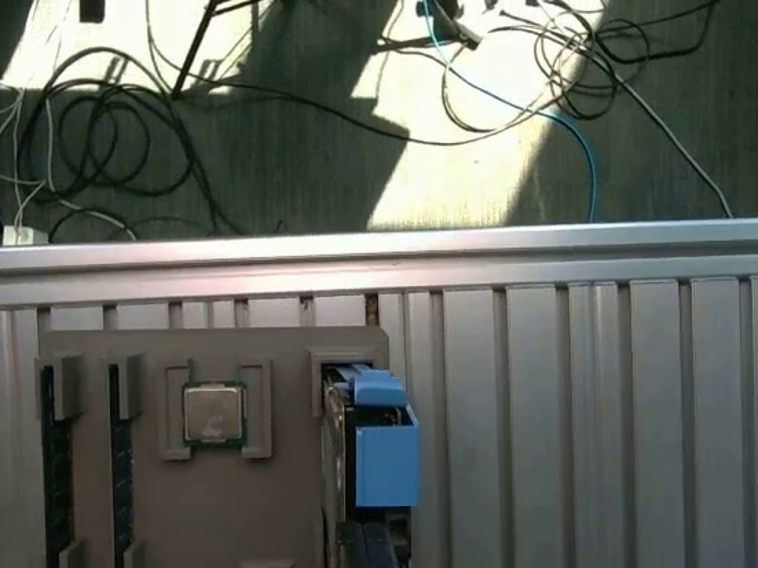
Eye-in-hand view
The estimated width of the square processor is 3.6 centimeters.
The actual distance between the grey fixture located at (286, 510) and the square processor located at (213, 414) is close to 7.4 centimeters.
